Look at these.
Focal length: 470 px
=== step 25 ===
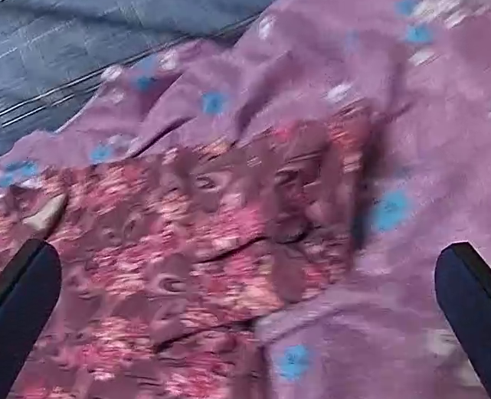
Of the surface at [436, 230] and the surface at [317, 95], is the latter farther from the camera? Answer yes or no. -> yes
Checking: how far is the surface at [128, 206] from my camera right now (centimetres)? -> approximately 41 cm
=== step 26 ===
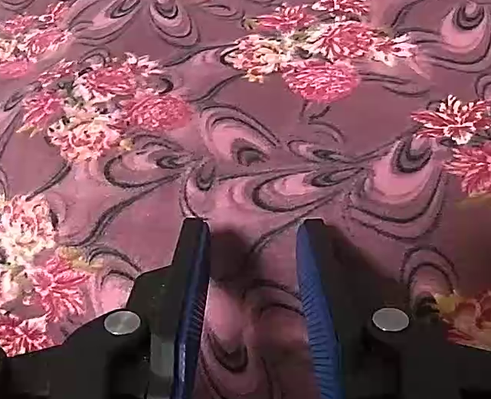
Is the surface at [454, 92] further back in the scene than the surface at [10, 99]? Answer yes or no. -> no
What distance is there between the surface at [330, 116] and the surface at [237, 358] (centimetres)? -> approximately 8 cm
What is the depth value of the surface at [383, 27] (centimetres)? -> approximately 17 cm
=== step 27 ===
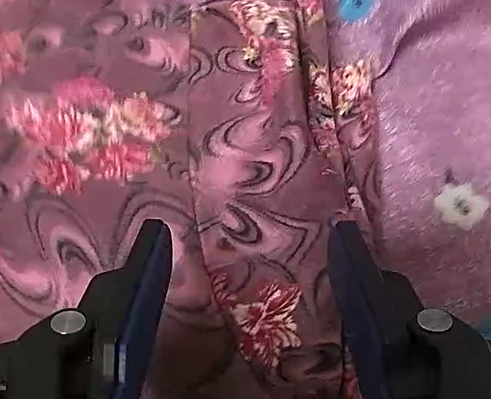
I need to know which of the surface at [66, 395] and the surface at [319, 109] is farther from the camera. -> the surface at [319, 109]
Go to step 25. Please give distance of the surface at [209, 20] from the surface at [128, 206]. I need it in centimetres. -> approximately 22 cm
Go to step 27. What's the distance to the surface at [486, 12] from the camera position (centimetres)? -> approximately 22 cm
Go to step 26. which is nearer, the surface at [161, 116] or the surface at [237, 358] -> the surface at [237, 358]
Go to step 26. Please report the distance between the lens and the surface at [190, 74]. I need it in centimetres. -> approximately 18 cm
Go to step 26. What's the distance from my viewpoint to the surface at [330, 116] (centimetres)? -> approximately 15 cm
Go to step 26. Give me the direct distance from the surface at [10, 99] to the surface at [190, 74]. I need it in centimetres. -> approximately 9 cm
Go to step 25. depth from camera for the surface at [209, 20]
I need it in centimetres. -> approximately 49 cm
